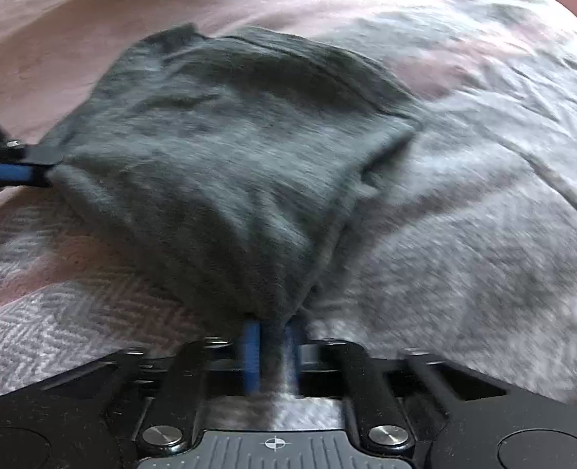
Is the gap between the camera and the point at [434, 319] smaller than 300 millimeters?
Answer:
yes
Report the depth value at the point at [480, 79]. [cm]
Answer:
25.0 centimeters
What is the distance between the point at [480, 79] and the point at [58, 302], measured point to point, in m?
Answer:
0.313 meters
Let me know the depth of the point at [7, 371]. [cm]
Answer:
15.1 centimeters
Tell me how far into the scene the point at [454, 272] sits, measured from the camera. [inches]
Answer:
6.7 inches
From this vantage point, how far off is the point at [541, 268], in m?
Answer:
0.160 meters
